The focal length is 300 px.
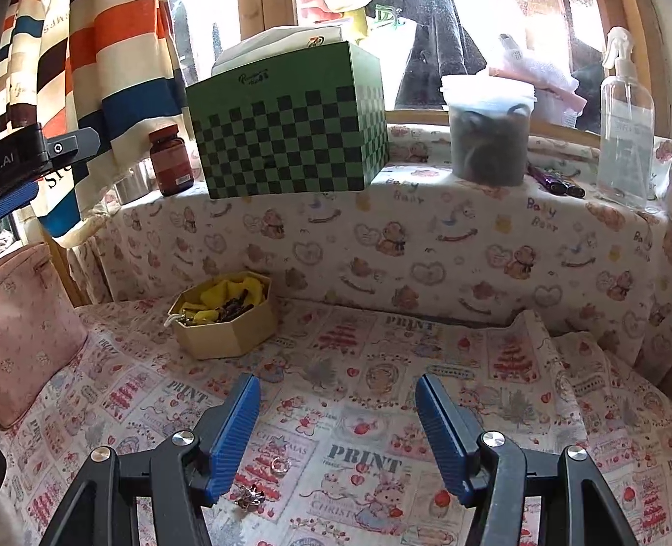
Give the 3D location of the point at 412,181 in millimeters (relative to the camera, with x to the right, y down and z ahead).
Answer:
(70, -86, 267)

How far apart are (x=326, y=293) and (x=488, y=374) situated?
20.5cm

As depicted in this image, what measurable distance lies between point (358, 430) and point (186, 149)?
0.42 meters

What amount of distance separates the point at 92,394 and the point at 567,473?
1.320ft

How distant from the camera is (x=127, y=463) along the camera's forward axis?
0.192ft

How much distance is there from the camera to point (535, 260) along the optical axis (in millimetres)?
251

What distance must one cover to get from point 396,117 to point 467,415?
39.2 cm

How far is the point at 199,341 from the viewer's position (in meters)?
0.28

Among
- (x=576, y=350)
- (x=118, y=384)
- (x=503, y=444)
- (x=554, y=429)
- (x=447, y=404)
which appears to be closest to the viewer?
(x=503, y=444)

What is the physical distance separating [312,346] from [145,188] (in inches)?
17.21

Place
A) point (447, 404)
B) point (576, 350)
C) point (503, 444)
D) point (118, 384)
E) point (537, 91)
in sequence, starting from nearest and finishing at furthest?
point (503, 444) → point (447, 404) → point (576, 350) → point (118, 384) → point (537, 91)

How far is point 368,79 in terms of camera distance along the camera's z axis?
0.798 ft

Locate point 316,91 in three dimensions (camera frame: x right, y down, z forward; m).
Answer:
(-0.016, -0.150, 0.218)

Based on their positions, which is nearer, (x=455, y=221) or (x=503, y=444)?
(x=503, y=444)

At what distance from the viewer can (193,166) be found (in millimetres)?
423

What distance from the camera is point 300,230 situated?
327 mm

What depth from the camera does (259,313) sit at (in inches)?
11.62

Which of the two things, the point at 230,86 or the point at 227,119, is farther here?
the point at 227,119

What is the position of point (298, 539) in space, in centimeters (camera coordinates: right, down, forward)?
(-2.4, 16.4, 13.3)

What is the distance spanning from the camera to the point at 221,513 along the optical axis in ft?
0.49

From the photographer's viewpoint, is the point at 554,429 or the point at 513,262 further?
the point at 513,262

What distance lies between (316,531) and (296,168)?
0.937ft

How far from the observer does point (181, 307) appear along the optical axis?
0.33 meters
